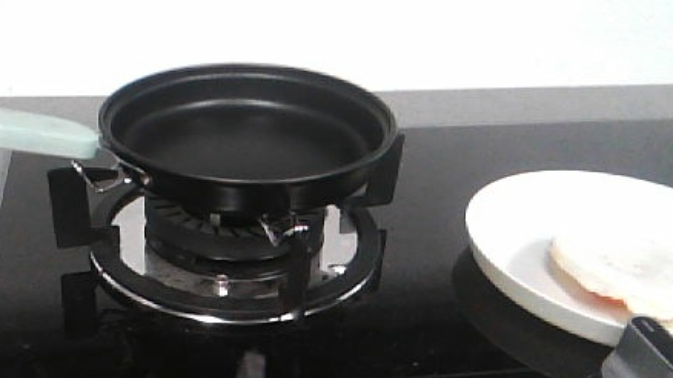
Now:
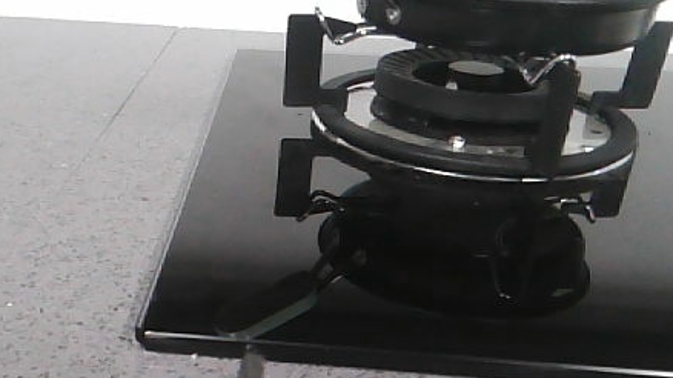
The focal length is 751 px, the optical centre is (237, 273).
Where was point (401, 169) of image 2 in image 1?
[174, 317]
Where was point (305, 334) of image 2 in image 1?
out of view
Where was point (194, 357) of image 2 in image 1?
out of view
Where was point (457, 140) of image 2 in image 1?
[221, 279]
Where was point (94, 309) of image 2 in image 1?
out of view
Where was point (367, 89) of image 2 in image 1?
[140, 209]
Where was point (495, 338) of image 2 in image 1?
out of view
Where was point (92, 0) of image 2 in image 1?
out of view
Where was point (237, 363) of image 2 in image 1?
out of view
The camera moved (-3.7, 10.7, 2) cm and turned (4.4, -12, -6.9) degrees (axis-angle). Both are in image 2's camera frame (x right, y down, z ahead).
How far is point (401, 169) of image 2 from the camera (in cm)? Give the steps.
In image 1: (174, 317)
Lens distortion: small
Corrected for the turn = (174, 317) rotated by (-4.4, 12, 6.9) degrees = (323, 377)
Parallax in y = 377 − 169 = 208 px
Pixels from centre = 377 − 273 = 104 px
Depth = (focal length × move down − pixels from centre × move ahead) / parallax = (751 × 10.7 − 104 × 2) / 208 = (8035.7 − 208) / 208 = 7827.7 / 208 = 37.6 cm
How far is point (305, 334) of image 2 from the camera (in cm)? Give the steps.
In image 1: out of view, so can't triangulate
Estimated depth ≈ 24.7 cm
